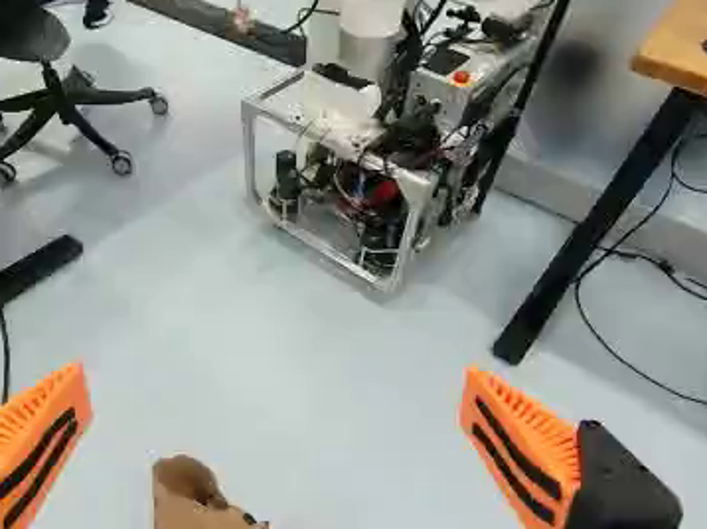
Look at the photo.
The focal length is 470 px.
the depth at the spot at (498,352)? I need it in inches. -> 46.5
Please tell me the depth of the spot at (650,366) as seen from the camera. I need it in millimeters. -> 1241
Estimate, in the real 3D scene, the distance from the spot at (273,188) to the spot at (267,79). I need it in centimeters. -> 88.8
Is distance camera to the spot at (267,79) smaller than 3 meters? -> Yes.
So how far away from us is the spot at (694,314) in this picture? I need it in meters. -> 1.371
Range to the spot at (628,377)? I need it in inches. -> 47.6
